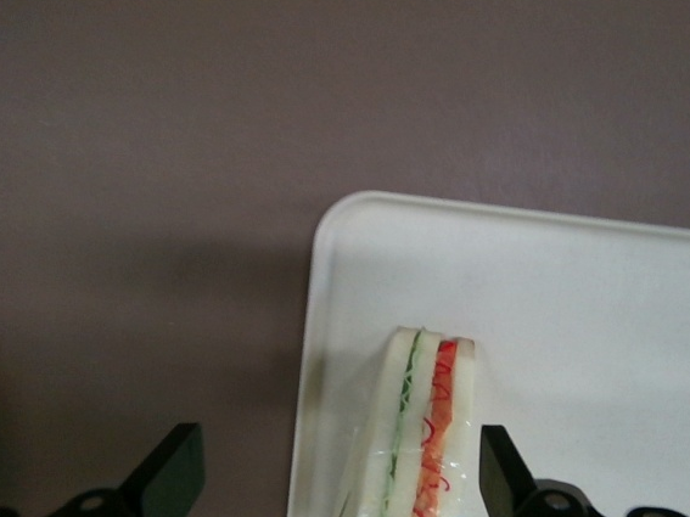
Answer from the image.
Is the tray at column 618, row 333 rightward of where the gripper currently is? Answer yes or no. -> yes
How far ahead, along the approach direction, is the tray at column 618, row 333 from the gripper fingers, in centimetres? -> Estimated 12.3 cm.
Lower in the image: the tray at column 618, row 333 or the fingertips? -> In the image, the fingertips appear lower than the tray at column 618, row 333.
